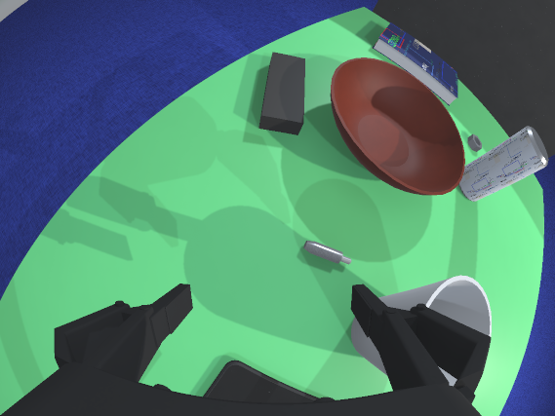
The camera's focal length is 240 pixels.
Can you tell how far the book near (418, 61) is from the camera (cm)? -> 31.6
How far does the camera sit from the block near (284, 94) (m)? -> 0.229
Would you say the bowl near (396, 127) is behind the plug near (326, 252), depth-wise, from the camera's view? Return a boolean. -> True
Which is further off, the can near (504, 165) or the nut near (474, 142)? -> nut
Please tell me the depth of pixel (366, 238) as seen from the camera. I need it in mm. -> 220
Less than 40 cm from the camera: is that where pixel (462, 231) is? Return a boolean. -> True
